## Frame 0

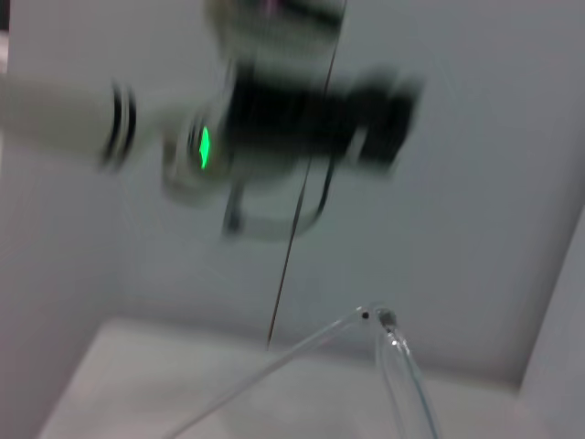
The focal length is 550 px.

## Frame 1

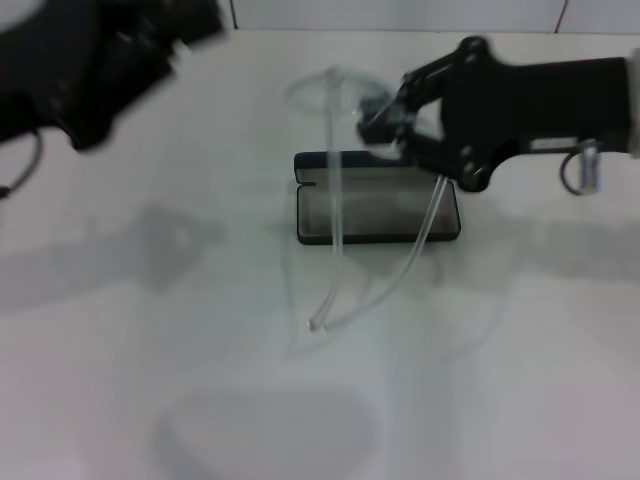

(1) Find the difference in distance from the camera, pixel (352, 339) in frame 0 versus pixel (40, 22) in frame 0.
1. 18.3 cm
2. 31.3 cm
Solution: 1
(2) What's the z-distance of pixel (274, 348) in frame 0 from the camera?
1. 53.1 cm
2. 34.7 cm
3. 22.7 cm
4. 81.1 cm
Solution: 4
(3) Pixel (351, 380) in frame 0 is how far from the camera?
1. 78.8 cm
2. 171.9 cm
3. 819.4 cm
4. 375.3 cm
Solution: 1
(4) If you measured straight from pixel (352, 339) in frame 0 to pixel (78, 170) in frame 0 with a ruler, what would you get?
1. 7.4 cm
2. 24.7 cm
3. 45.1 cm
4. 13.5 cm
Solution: 3
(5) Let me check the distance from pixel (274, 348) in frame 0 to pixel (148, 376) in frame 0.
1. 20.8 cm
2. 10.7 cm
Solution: 1
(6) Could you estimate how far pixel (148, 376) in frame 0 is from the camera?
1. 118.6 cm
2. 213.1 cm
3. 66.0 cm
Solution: 3
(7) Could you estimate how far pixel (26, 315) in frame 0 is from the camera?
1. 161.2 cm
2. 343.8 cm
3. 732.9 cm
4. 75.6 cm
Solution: 4
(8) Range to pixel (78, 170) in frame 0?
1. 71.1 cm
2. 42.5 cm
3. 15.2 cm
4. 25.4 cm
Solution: 1
